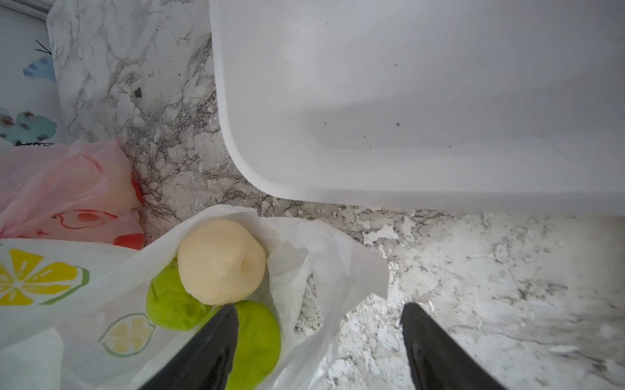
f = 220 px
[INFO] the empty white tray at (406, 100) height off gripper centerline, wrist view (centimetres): 7.4 up
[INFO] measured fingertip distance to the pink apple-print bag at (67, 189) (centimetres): 32.8
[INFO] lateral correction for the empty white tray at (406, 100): right
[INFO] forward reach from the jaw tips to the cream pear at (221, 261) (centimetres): 6.3
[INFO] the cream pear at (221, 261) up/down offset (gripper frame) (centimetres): 2.9 down
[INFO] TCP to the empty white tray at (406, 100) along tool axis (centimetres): 10.0
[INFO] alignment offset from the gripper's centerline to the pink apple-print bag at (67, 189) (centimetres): 28.5 left / 2.0 down
